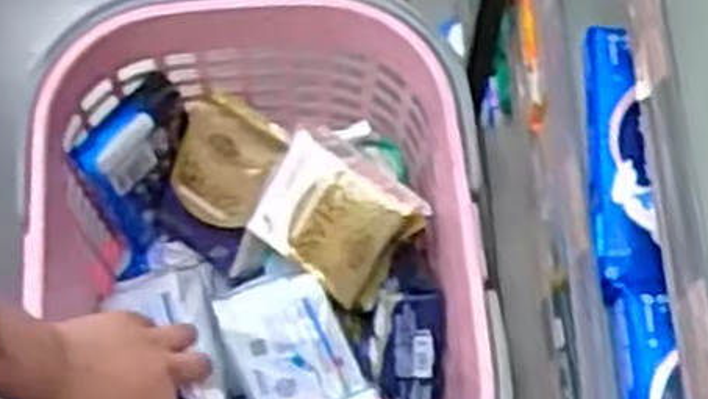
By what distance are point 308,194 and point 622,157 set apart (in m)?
0.30

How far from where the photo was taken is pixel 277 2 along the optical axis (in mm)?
821

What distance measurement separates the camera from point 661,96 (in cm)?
46.6

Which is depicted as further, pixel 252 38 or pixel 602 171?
pixel 252 38

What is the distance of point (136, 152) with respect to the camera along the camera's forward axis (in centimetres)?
85.8

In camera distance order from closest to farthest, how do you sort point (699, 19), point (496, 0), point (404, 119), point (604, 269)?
point (604, 269), point (699, 19), point (496, 0), point (404, 119)

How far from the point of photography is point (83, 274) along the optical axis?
0.87 m

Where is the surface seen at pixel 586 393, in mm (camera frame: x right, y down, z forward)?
(138, 115, 686)

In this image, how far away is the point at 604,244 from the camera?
593mm

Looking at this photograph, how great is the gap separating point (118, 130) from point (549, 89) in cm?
31.4

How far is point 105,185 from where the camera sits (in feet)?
2.82

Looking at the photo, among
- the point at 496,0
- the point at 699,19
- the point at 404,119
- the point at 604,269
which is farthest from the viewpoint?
the point at 404,119

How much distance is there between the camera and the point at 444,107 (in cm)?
84.8

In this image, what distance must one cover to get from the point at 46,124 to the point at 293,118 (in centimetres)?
20.8

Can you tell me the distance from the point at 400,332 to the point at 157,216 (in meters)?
0.23

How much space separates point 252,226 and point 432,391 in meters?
0.18

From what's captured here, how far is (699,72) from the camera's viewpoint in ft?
2.33

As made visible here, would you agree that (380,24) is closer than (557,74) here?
No

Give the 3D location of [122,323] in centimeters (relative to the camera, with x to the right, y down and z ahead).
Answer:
(-14.3, 7.6, 71.2)

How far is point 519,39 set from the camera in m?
0.81

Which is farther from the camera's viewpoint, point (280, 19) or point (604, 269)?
point (280, 19)

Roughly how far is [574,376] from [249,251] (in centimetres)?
31.9

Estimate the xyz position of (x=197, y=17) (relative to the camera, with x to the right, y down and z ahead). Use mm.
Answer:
(-112, -130, 831)
